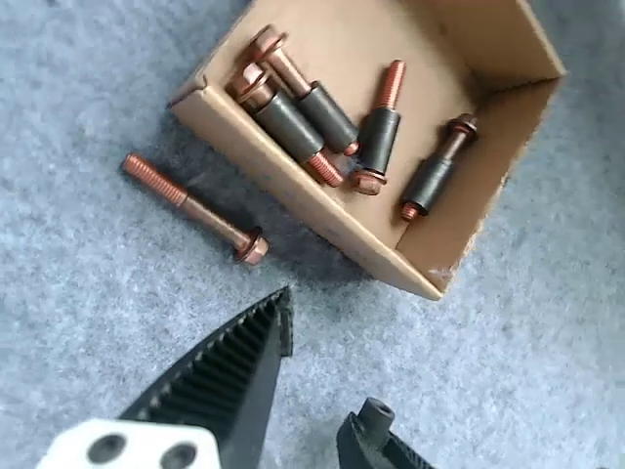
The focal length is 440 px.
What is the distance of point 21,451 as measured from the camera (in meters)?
0.181

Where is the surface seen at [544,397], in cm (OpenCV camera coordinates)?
(18.6, 13.0, 35.5)

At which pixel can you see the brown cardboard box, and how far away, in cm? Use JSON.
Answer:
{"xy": [342, 230], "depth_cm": 19.8}

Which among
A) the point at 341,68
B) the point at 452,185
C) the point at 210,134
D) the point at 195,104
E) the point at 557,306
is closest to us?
the point at 195,104

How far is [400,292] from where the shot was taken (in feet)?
0.893

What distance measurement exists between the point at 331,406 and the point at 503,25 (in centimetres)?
23.1

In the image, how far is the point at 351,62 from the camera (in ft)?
0.776

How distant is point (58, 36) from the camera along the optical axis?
173 mm

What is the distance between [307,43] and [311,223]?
9.0cm

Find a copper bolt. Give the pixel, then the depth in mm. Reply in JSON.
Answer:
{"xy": [190, 205], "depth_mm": 198}

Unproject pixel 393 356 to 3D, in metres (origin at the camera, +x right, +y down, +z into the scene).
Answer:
(0.050, 0.074, 0.272)

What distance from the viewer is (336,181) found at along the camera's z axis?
0.749ft

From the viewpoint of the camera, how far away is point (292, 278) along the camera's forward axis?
23.5 centimetres

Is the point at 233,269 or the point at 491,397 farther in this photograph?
the point at 491,397

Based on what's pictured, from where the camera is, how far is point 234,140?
0.565ft

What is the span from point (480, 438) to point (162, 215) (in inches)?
10.78

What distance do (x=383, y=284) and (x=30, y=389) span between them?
0.600 ft

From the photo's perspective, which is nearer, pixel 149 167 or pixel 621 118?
pixel 149 167

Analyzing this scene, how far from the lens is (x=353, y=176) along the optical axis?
0.777 feet
